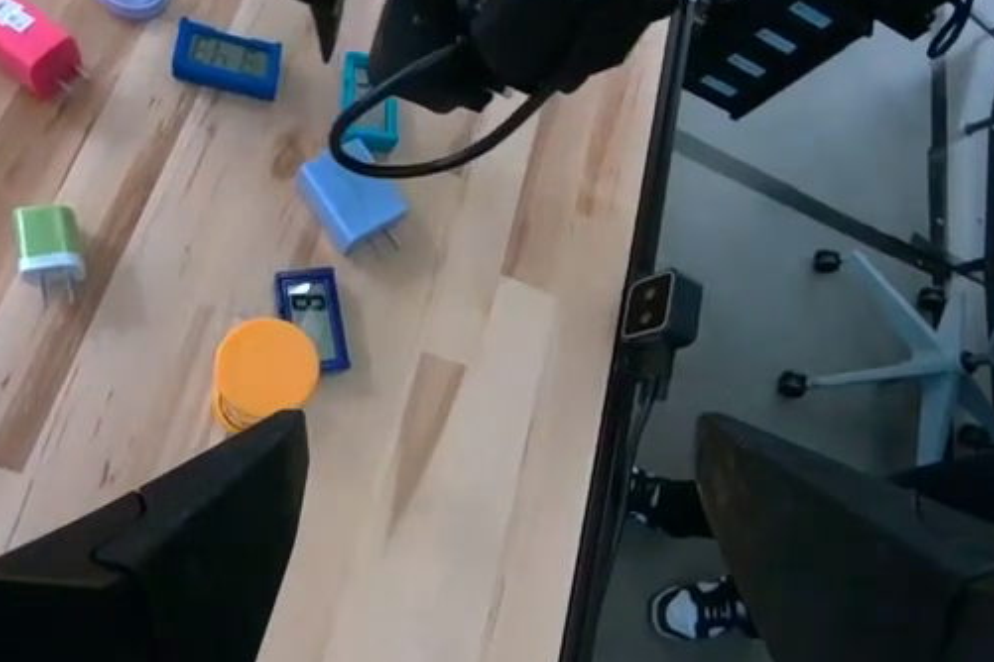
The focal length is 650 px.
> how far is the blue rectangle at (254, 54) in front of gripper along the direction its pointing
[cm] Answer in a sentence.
In the pointing direction, the distance still to close between the jaws and the blue rectangle at (254, 54) is 34.3 centimetres.
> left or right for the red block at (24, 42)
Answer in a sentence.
To grasp the red block at (24, 42), the jaws have to slide left.
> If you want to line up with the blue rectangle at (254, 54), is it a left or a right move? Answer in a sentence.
In this image, the blue rectangle at (254, 54) sits on the gripper's left.
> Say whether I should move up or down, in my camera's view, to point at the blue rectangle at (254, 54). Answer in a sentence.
For pointing at the blue rectangle at (254, 54), the required shift in the wrist image is up.
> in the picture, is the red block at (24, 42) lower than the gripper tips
No.
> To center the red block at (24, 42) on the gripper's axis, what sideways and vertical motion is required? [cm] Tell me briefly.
You'd move 23.0 centimetres left and 8.6 centimetres up.
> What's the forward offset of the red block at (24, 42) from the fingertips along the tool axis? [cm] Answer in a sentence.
Projected onto the approach axis, the distance from the fingertips to the red block at (24, 42) comes to 27.4 centimetres.
